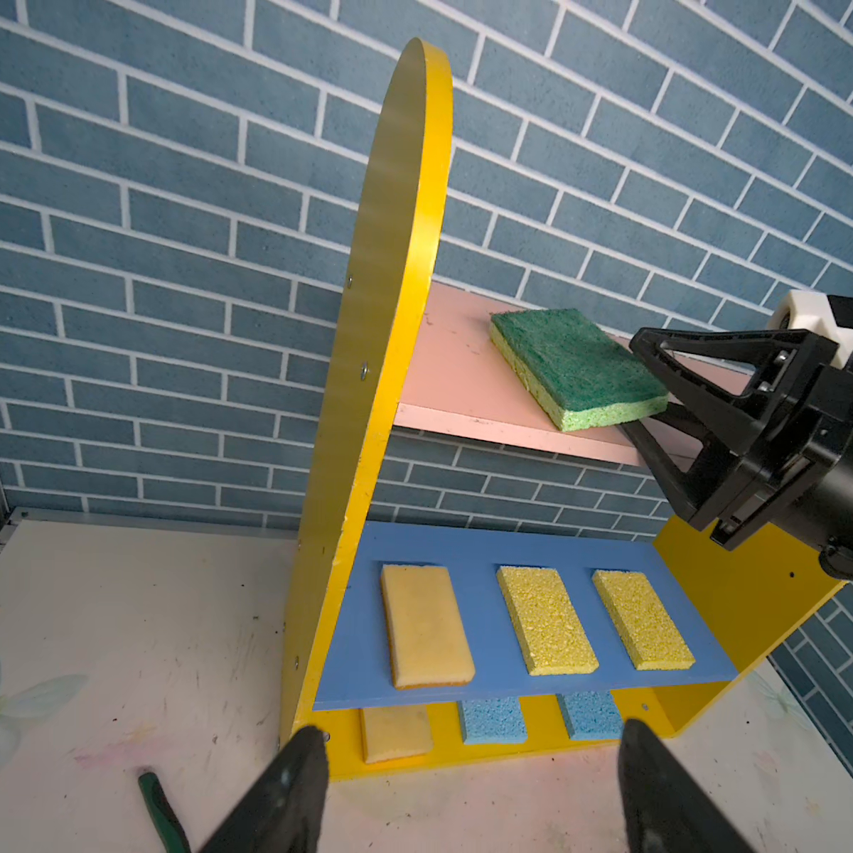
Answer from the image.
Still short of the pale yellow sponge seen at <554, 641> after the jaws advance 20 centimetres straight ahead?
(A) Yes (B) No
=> (A) Yes
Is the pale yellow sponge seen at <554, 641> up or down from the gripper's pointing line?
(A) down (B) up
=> (A) down
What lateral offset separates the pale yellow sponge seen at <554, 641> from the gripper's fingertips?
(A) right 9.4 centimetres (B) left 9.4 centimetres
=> (A) right 9.4 centimetres
